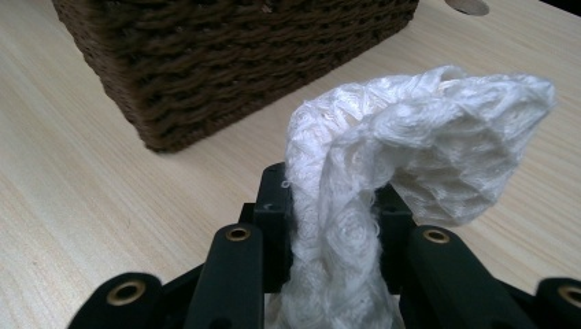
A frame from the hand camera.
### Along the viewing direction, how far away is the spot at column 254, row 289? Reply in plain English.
Depth: 0.054m.

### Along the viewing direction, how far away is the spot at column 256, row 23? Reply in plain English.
Depth: 0.155m.

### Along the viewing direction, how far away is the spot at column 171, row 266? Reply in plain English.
Depth: 0.137m.

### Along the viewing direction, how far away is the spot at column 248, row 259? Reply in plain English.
Depth: 0.062m.

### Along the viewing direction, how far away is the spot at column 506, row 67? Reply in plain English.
Depth: 0.262m.

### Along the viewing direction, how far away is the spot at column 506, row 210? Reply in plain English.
Depth: 0.174m.

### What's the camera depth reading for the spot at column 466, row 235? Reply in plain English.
Roughly 0.162m from the viewpoint.

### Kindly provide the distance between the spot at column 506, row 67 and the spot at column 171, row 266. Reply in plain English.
I get 0.307m.

